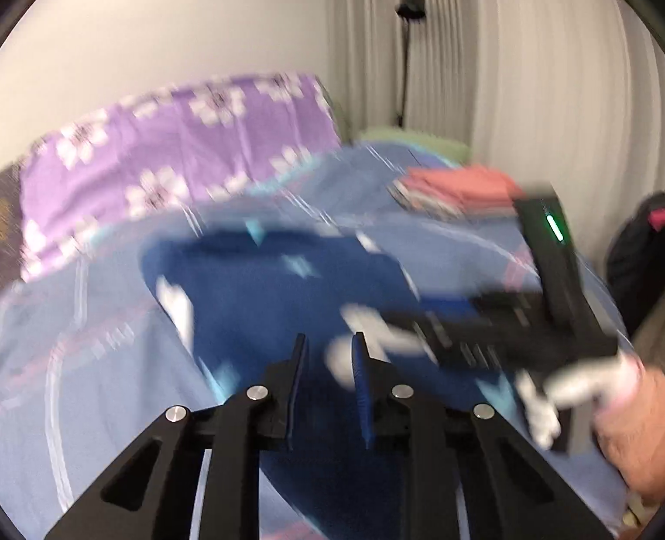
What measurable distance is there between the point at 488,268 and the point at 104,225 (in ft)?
3.426

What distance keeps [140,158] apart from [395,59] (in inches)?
49.24

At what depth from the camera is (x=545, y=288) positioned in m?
0.108

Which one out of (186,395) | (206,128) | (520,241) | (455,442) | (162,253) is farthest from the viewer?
(206,128)

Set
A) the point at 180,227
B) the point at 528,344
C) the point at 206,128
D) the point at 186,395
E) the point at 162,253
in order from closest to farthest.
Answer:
1. the point at 528,344
2. the point at 186,395
3. the point at 162,253
4. the point at 180,227
5. the point at 206,128

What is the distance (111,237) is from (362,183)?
705mm

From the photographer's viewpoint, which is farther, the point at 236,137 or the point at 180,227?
the point at 236,137

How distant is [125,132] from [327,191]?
810 mm

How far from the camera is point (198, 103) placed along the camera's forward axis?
0.828 m

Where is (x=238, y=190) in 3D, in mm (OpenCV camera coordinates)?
(-350, -296, 920)

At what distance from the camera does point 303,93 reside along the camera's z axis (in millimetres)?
1094

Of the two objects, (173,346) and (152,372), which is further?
(173,346)

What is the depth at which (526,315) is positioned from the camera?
11.7cm

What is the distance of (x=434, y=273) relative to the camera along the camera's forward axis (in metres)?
0.316

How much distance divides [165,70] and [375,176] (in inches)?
40.18

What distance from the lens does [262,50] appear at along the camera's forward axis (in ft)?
3.216

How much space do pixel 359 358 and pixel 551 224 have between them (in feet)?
0.384

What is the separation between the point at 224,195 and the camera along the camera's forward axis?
89.9 centimetres

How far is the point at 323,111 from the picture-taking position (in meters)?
1.153

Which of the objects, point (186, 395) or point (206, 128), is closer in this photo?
point (186, 395)

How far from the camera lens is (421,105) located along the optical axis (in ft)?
3.406

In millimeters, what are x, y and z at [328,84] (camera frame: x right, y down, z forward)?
(-21, -1149, 1374)

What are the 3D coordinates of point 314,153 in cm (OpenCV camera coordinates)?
(-7.9, -52.8, 112.9)
